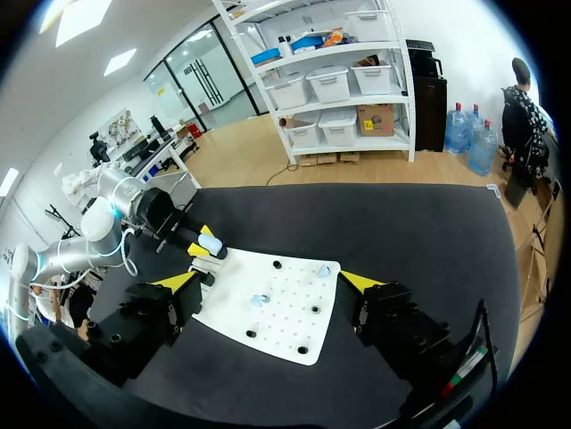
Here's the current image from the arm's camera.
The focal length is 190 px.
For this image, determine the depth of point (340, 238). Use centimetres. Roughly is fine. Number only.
30
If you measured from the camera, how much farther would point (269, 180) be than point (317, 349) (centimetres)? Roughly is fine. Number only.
164
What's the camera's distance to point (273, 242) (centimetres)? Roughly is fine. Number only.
35
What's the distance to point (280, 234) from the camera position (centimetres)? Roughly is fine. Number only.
35
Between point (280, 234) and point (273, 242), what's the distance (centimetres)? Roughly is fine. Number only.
2
